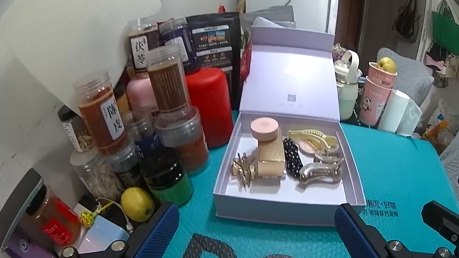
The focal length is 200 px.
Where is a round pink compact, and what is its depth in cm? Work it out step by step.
Pixel: (264, 128)
Edges: (250, 129), (277, 129)
Apparent size = 277 - 250 = 27 px
Physical size ≈ 4.7 cm
Depth = focal length × physical size / apparent size = 200 × 4.7 / 27 = 34.8 cm
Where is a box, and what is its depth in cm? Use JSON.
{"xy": [289, 86], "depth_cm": 44.6}
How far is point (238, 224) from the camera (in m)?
0.29
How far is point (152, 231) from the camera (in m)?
0.08
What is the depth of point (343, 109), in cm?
49.9
